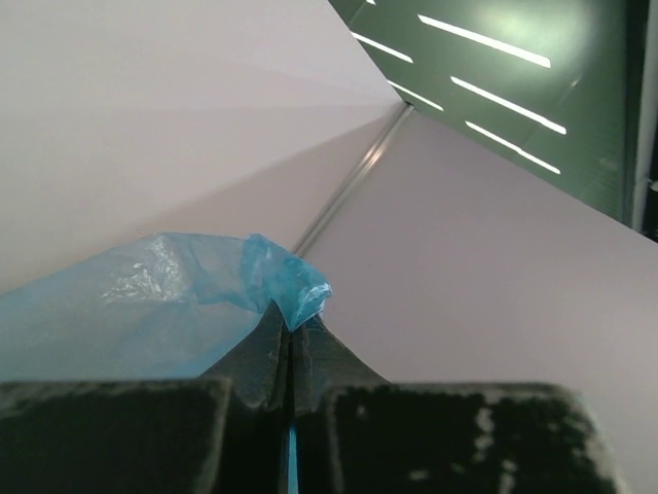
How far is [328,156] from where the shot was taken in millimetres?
1053

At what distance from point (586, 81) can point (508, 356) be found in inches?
81.29

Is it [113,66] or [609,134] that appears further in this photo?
[609,134]

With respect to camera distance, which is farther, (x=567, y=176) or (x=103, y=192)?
(x=567, y=176)

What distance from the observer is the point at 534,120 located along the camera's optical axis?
2776 mm

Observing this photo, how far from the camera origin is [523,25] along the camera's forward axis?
225.2 cm

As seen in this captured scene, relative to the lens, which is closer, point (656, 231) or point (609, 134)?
point (609, 134)

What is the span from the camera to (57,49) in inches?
23.08

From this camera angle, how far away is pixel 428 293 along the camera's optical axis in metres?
1.00

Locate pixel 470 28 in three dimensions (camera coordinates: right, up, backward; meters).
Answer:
(0.765, 1.193, -2.461)

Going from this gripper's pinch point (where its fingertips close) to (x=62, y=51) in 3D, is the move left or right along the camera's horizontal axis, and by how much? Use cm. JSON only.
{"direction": "left", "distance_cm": 36.4}

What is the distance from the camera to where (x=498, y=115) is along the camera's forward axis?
293.3 centimetres

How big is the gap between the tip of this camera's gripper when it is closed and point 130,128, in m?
0.69

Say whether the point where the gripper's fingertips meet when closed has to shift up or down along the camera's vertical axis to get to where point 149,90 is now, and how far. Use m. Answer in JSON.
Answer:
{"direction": "up", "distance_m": 0.274}

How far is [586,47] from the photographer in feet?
7.18

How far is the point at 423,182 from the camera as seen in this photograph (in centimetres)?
107.5

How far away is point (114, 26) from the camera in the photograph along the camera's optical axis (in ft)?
2.01

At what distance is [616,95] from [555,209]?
6.091 ft

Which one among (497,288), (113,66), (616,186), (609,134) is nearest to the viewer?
(113,66)

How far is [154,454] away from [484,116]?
10.637 ft

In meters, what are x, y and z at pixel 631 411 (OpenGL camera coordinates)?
(0.507, -0.276, -0.774)

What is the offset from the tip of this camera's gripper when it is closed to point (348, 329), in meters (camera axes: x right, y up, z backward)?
(0.056, -0.183, -0.930)

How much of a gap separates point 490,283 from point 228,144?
1.985 ft

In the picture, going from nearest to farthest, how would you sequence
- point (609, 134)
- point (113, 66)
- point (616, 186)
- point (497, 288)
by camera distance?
point (113, 66), point (497, 288), point (609, 134), point (616, 186)

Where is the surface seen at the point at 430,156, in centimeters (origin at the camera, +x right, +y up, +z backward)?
(24.1, 21.6, -108.3)

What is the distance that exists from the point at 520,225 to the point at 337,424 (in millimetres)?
988

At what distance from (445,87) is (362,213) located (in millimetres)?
2213
